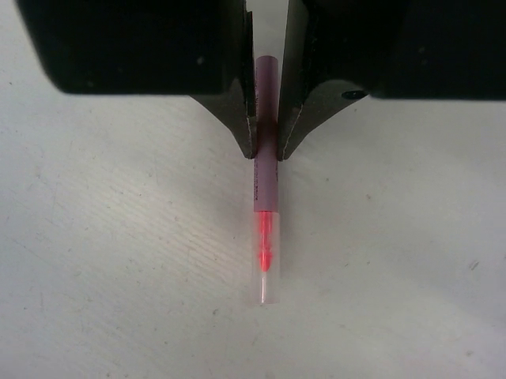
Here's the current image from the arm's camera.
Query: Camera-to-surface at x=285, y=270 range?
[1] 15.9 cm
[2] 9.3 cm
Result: 1
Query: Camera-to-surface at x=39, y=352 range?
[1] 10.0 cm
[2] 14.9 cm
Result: 2
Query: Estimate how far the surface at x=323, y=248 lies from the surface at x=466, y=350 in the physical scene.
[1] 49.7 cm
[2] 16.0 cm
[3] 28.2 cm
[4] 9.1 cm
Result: 4
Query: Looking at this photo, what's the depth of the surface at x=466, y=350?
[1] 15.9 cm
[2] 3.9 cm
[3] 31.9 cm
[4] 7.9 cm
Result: 1
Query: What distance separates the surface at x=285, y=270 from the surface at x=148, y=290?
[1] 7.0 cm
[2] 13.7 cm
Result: 1
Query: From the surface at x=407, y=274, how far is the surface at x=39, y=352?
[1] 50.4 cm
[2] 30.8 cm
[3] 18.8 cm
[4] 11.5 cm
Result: 3
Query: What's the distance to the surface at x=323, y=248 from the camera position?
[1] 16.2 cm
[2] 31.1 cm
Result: 1
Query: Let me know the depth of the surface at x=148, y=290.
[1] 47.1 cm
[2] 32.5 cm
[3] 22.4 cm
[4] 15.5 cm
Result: 4
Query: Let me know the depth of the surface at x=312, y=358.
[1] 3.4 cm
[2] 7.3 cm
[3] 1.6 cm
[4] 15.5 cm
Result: 4
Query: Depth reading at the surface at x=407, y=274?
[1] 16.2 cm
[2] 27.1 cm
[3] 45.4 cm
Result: 1
